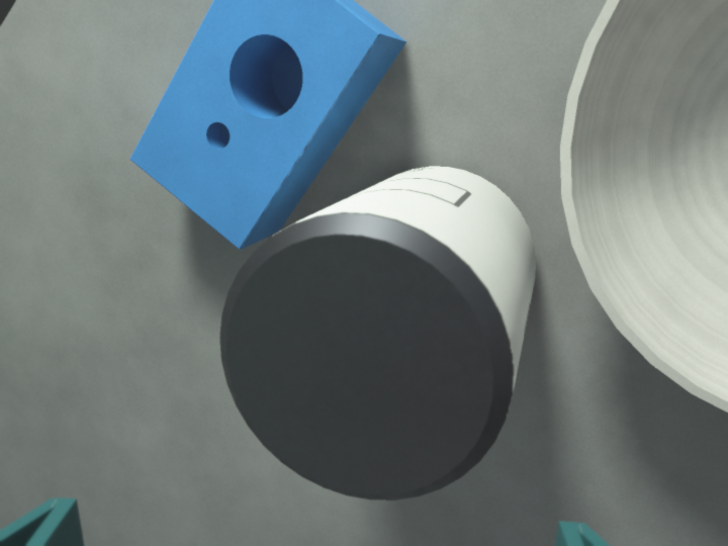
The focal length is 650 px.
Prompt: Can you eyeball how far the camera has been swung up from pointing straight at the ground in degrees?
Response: 23°

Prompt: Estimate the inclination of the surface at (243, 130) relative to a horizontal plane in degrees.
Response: 0°

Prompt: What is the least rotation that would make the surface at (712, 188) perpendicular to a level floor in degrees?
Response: 86°

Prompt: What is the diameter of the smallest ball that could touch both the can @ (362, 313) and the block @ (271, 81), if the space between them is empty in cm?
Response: 2.2 centimetres

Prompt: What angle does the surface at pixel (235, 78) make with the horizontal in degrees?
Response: 89°

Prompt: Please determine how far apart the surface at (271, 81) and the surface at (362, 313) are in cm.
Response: 14.0 centimetres

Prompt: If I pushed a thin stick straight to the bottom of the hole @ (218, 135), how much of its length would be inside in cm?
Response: 1.0 centimetres

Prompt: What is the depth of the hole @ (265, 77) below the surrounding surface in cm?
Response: 3.4 centimetres

